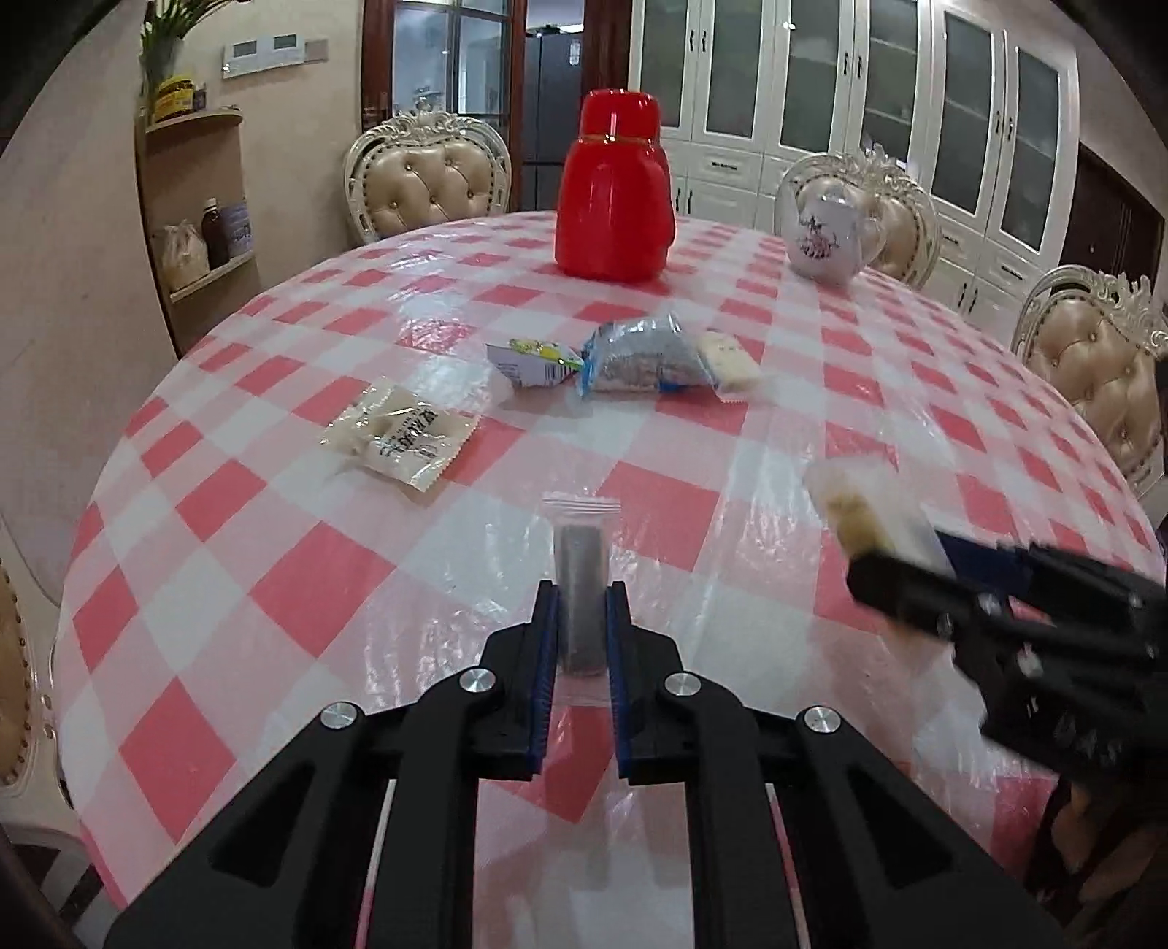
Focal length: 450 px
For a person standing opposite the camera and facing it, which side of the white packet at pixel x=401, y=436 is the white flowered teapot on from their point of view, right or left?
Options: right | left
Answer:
left
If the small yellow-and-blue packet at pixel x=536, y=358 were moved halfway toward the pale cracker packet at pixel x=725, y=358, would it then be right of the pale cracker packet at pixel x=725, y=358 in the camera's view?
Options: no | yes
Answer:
no
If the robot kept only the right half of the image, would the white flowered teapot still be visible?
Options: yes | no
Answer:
yes
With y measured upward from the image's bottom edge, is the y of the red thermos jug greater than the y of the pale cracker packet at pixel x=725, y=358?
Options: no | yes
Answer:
yes
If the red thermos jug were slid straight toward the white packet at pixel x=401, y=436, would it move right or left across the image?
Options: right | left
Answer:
left
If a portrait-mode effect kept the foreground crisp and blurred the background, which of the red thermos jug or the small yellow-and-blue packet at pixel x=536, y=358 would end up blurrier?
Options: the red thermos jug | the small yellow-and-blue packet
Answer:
the red thermos jug
